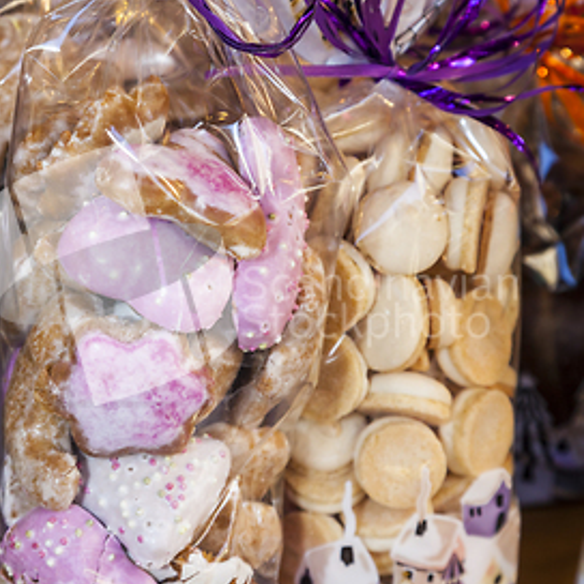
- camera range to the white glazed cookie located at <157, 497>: 35.6 cm
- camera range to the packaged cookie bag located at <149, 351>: 34.5 cm
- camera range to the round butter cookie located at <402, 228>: 41.4 cm
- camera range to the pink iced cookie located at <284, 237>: 36.9 cm
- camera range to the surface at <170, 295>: 34.8 cm
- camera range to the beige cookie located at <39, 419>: 35.7 cm
